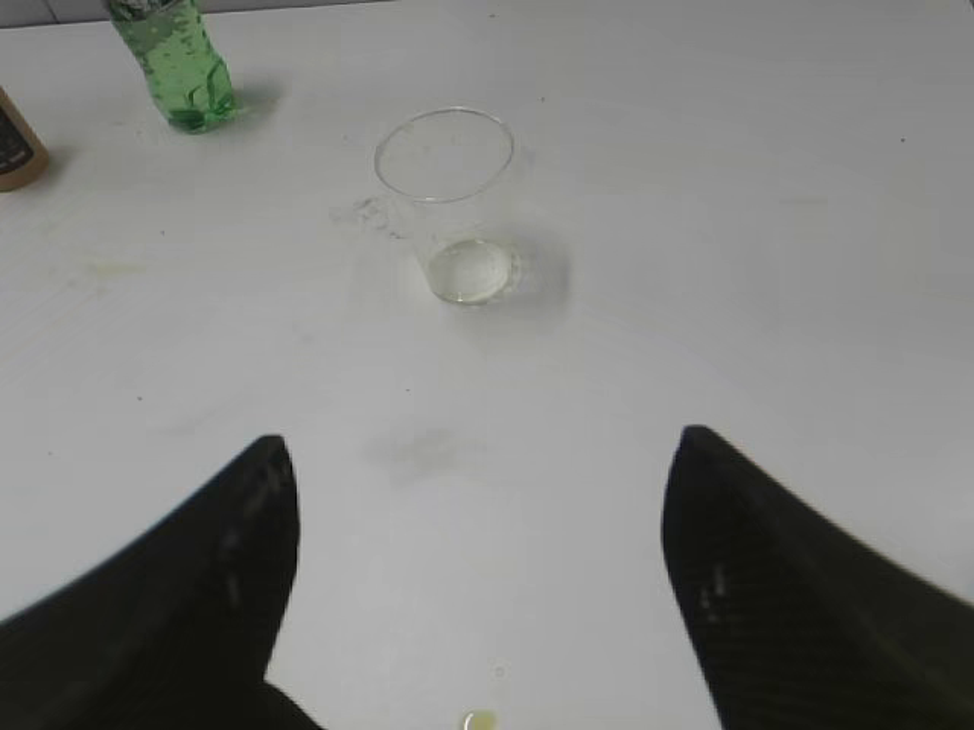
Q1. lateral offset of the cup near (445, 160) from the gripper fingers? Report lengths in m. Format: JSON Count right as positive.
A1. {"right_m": -0.015}

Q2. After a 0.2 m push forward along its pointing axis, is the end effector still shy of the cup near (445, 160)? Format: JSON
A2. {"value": true}

